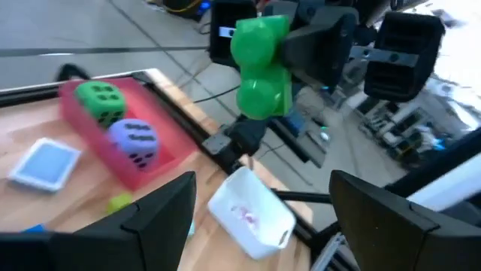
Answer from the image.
- Suppose someone pokes the green die at <101, 98> so it slides left in the picture; does it go away from the centre or toward the centre of the frame? Return JSON.
- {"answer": "away from the centre"}
- Suppose a robot must pull the green die at <101, 98>, not push it, so it lines up with the image centre. Which side of the green die at <101, 98> should the gripper hold, right or left? Return JSON.
- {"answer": "right"}
